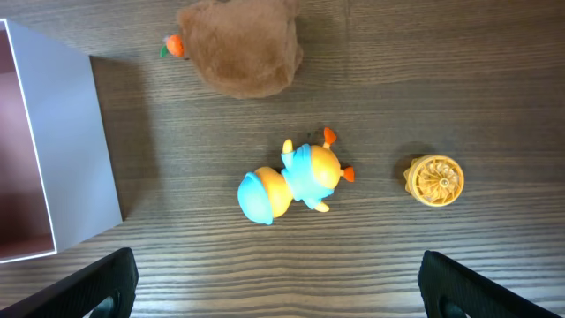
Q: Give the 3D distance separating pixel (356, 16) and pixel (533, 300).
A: 35.5 cm.
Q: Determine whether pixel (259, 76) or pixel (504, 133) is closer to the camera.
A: Pixel (259, 76).
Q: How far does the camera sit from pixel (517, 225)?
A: 30.0 cm.
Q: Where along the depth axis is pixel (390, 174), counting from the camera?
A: 30.3 cm.
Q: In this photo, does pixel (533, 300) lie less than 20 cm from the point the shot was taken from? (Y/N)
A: N.
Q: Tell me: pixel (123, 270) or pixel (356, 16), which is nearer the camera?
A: Pixel (123, 270).
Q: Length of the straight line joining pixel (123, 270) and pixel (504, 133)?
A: 35.7 cm.
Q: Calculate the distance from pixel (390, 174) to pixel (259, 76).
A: 17.4 cm.
